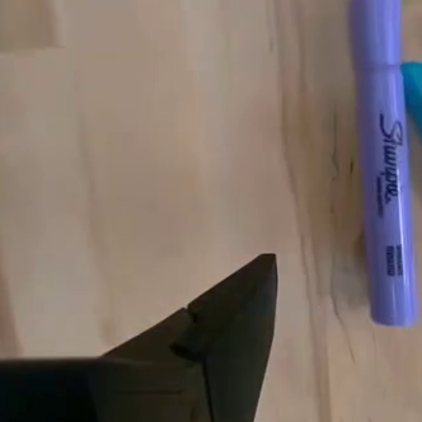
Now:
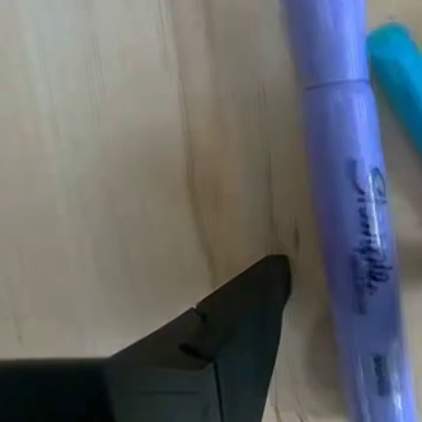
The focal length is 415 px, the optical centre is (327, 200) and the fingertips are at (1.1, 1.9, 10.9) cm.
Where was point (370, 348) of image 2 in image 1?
[385, 241]
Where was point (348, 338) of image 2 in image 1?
[372, 234]
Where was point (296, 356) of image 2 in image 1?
[348, 252]
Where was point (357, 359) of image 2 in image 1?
[376, 248]
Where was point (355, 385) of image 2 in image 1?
[376, 267]
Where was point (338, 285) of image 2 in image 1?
[369, 197]
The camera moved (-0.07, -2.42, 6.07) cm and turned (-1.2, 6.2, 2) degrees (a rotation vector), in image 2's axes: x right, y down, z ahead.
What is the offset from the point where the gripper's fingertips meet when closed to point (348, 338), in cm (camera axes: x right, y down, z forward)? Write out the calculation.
Match in image 1: (372, 234)
Lens distortion: small
With the camera's turn undone = (372, 234) rotated by (1.2, -6.2, -2) degrees = (328, 224)
Shift in y = 224 - 338 = -114 px
Pixels from centre = 224 - 200 = 24 px
Depth = (focal length * move down - pixels from centre * move ahead) / shift = (415 * (-2.42) - 24 * 6.07) / (-114) = (-1004.3 - 145.68) / (-114) = -1149.98 / (-114) = 10.1 cm
Right of the camera = (x - centre x) * depth / focal length = (348 - 327) * 10.1 / 415 = 0.5 cm
Down from the camera = (y - centre y) * depth / focal length = (338 - 200) * 10.1 / 415 = 3.4 cm
From the fingertips = (right, down, depth) - fingertips = (0.5, 3.4, 10.1) - (1.1, 1.9, 10.9) = (-0.6, 1.5, -0.8) cm
Between the fingers? maybe
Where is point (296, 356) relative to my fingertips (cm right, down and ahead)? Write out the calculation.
Match in image 1: (348, 252)
Lens distortion: small
With the camera's turn undone = (348, 252) rotated by (1.2, -6.2, -2) degrees = (305, 243)
Shift in y = 243 - 356 = -113 px
Pixels from centre = 243 - 200 = 43 px
Depth = (focal length * move down - pixels from centre * move ahead) / shift = (415 * (-2.42) - 43 * 6.07) / (-113) = (-1004.3 - 261.01) / (-113) = -1265.31 / (-113) = 11.2 cm
Right of the camera = (x - centre x) * depth / focal length = (296 - 327) * 11.2 / 415 = -0.8 cm
Down from the camera = (y - centre y) * depth / focal length = (356 - 200) * 11.2 / 415 = 4.2 cm
From the fingertips = (right, down, depth) - fingertips = (-0.8, 4.2, 11.2) - (1.1, 1.9, 10.9) = (-1.9, 2.3, 0.3) cm
Between the fingers? no
